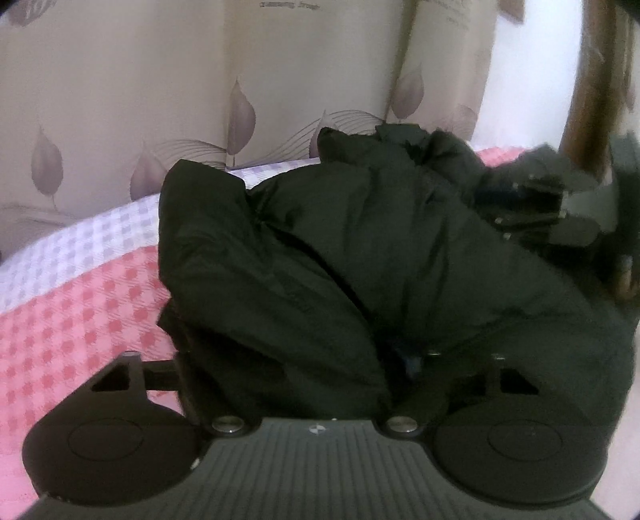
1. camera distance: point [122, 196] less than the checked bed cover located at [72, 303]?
no
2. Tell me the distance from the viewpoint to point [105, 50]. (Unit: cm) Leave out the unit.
19.1
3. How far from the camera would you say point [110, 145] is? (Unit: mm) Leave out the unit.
268
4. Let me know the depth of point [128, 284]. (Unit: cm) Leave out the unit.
21.9
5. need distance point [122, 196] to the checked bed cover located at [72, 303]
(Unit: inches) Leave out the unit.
6.8
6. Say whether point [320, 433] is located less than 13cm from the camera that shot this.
yes
